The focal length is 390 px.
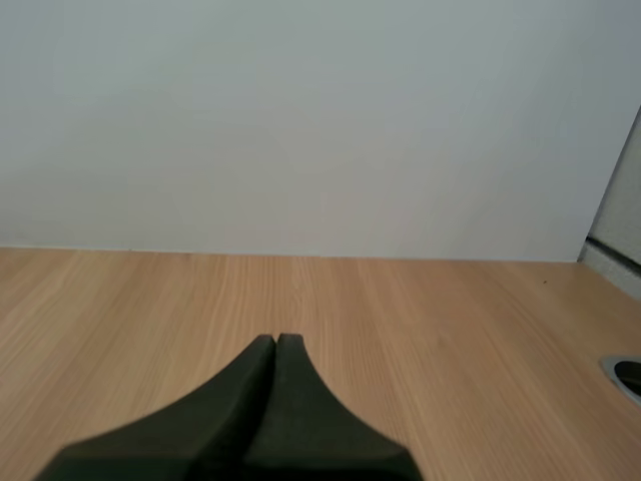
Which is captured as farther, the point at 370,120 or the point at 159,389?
the point at 370,120

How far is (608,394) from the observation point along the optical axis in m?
0.327

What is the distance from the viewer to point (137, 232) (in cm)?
47.4

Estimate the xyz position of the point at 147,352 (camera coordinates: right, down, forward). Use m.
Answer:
(-0.150, 0.092, 0.331)

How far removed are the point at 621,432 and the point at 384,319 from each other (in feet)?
0.677

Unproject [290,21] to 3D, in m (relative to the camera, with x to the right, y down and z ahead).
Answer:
(-0.032, -0.222, 0.383)

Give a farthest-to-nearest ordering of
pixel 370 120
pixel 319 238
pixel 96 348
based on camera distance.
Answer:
pixel 319 238 > pixel 370 120 > pixel 96 348

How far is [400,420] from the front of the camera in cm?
28.8

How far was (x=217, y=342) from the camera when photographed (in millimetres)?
349

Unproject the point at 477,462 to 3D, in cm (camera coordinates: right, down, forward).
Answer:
(10.5, 14.9, 26.2)

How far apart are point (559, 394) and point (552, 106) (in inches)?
12.50

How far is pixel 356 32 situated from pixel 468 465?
15.49 inches

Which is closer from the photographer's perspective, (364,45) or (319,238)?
(364,45)

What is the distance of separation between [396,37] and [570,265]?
0.389 meters

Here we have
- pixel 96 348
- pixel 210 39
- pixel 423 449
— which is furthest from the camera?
pixel 210 39

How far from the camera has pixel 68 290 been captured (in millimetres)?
401

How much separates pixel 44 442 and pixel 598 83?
0.616m

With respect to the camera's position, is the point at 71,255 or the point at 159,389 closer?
the point at 159,389

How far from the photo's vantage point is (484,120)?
1.457 ft

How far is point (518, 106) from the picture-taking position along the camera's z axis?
44.1 centimetres

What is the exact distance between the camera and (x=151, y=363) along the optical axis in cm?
32.0

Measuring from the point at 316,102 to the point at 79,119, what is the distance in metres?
0.253

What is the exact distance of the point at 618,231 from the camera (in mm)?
496
